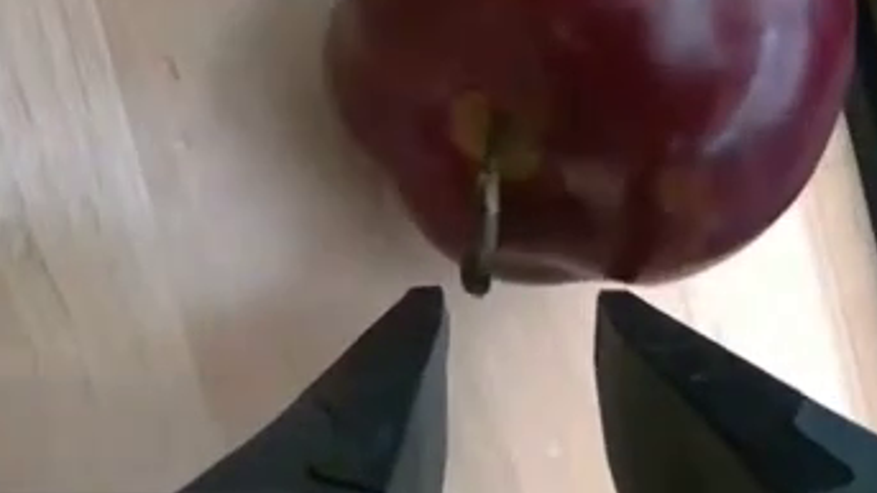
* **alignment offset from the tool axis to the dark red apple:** 1 cm to the right, then 4 cm up
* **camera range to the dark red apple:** 9 cm
